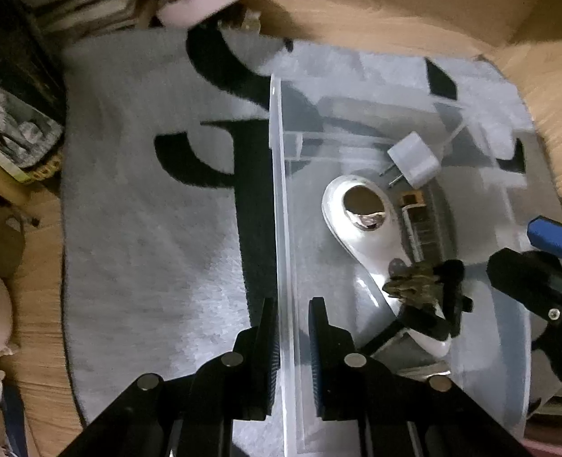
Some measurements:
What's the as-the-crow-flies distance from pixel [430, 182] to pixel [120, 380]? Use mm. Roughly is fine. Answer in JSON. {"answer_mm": 308}
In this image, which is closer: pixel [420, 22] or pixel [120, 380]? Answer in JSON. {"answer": "pixel [120, 380]"}
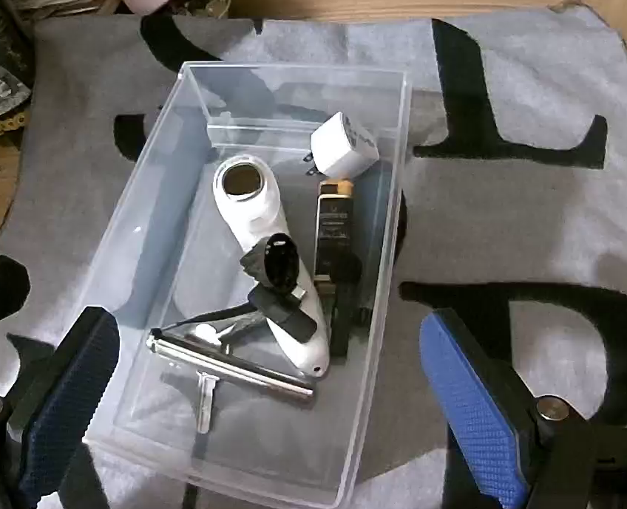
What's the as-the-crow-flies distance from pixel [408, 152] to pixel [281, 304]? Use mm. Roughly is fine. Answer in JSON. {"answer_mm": 157}
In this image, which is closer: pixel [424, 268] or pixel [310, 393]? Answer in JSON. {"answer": "pixel [310, 393]"}
